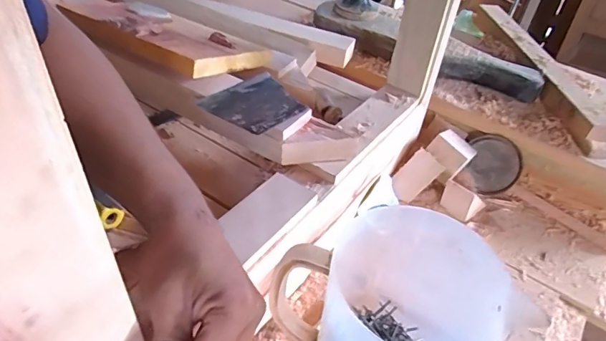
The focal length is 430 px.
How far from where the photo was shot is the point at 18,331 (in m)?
0.20

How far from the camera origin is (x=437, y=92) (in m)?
0.75

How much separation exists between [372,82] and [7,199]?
66.1 cm

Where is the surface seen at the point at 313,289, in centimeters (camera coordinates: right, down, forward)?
(1.3, 14.9, 53.9)

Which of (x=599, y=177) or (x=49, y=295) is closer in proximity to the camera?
(x=49, y=295)

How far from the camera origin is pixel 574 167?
2.188 feet

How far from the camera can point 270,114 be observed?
0.49 metres

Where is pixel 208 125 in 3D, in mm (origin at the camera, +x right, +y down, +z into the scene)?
(-118, -57, 538)

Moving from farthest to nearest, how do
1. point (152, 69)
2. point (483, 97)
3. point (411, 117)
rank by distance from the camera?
point (483, 97) → point (411, 117) → point (152, 69)

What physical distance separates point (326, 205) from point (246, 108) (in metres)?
0.14

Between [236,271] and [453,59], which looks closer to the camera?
[236,271]

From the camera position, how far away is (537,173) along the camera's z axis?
0.70 m

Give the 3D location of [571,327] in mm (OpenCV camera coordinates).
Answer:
(337, 197, 544)

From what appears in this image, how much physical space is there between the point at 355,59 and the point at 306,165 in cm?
37.8

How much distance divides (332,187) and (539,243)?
35.5 centimetres

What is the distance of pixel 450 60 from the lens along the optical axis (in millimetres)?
772

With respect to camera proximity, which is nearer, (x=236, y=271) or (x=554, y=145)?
(x=236, y=271)

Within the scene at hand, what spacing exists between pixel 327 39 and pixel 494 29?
1.362 feet

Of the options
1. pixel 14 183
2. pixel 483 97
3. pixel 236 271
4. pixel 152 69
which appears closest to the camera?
pixel 14 183

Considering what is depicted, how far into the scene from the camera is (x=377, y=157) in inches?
22.65

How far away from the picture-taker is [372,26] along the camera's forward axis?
81.8 centimetres

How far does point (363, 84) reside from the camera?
750 mm

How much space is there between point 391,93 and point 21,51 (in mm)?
541
